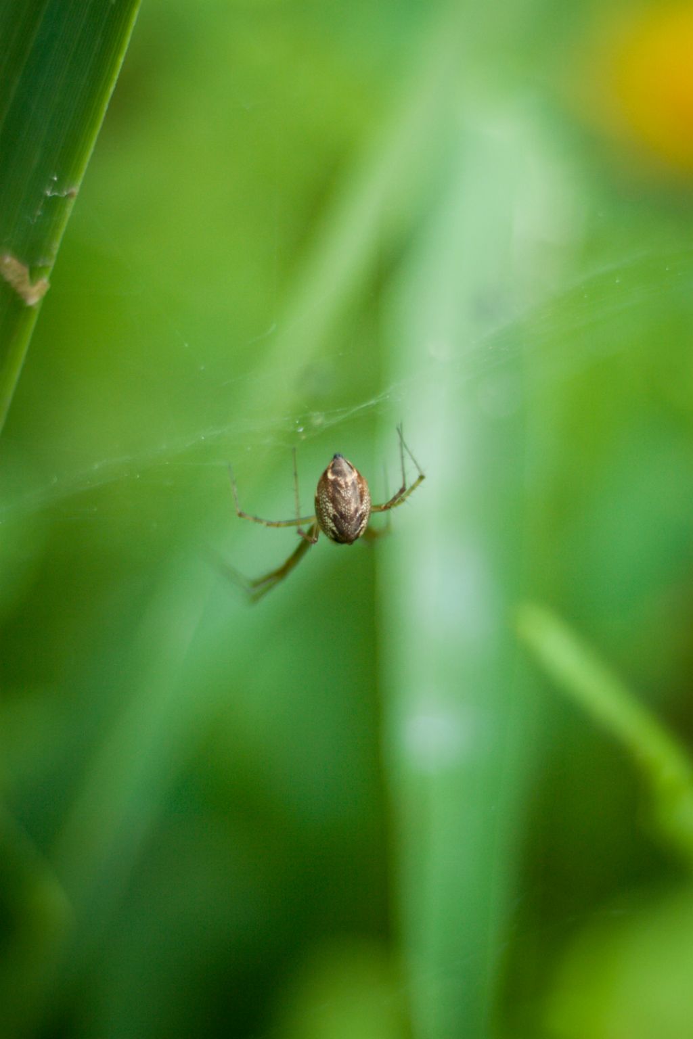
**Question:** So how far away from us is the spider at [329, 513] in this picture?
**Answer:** 2.2 inches

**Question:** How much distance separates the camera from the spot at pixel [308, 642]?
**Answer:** 2.3 inches

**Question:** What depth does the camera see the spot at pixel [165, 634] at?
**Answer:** 2.0 inches

